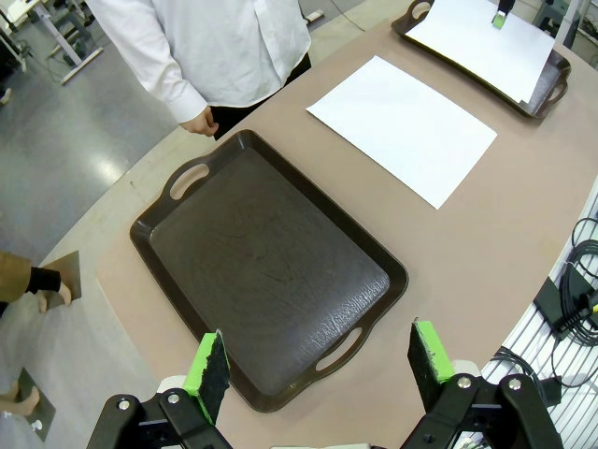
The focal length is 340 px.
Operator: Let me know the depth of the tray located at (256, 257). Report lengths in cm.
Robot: 52.0
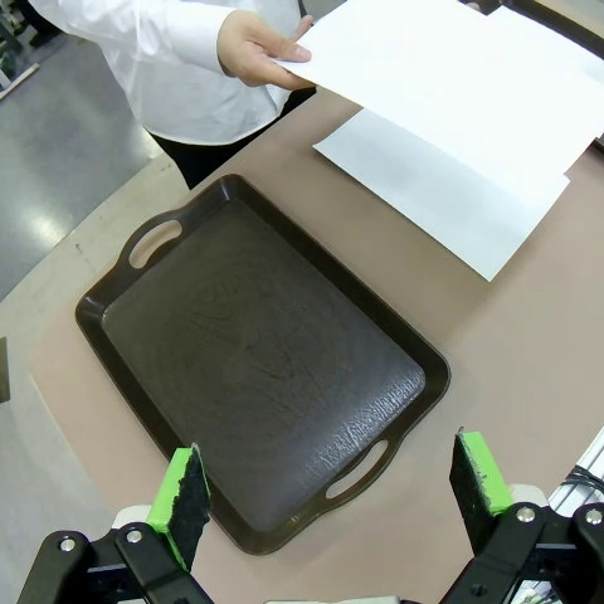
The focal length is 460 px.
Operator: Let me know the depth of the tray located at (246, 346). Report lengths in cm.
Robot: 52.0
